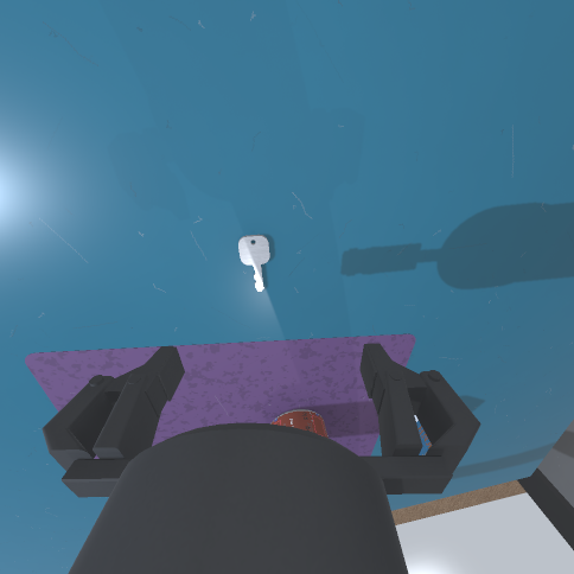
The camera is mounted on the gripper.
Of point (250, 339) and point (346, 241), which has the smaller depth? Point (346, 241)
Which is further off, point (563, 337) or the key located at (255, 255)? Point (563, 337)
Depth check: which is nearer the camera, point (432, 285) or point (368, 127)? Point (368, 127)
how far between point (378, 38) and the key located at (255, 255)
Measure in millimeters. ~152 mm
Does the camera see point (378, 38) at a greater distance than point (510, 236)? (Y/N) N
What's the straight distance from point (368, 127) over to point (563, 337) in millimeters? ~365 mm
